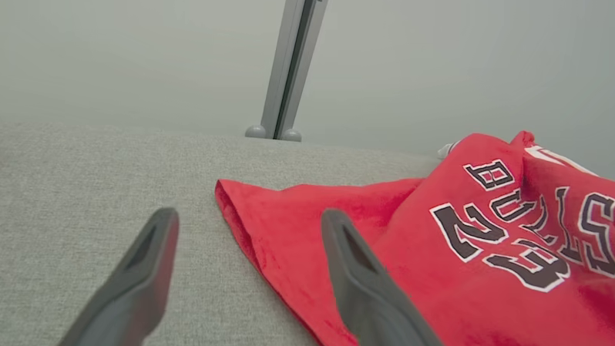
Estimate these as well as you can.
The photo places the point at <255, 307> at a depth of 0.21 meters.
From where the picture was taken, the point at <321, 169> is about 0.37 meters away.
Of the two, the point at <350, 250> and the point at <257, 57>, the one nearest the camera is the point at <350, 250>.
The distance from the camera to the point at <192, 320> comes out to 0.19 meters.
